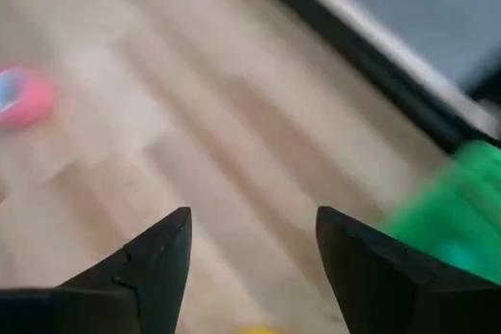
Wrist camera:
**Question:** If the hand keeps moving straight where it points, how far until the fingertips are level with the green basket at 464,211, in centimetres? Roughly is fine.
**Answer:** 10 cm.

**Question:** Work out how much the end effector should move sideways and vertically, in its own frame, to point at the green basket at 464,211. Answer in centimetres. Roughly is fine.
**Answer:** 16 cm to the right / 5 cm down.

